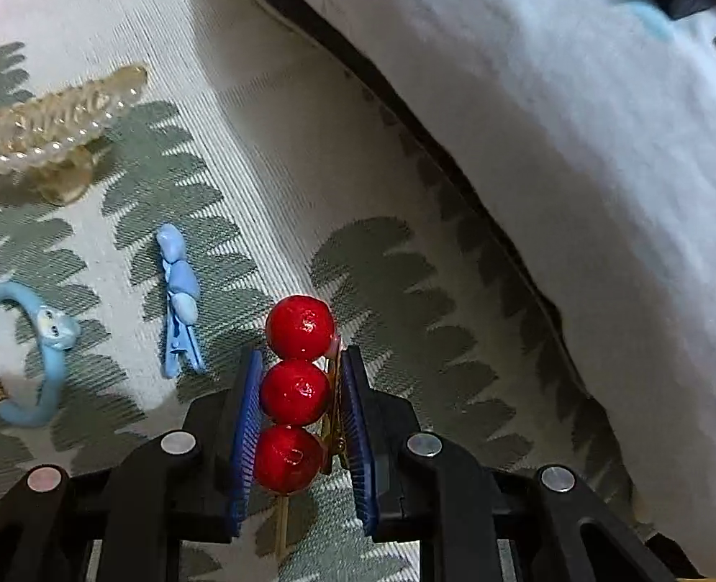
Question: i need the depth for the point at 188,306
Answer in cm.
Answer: Approx. 15.3 centimetres

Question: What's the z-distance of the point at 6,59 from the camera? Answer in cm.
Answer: Approx. 16.9 centimetres

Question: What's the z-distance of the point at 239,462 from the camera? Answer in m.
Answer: Approx. 0.077 metres

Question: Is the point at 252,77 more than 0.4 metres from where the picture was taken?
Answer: No

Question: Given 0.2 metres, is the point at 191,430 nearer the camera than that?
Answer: Yes

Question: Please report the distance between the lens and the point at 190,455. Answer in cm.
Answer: Approx. 7.3 centimetres

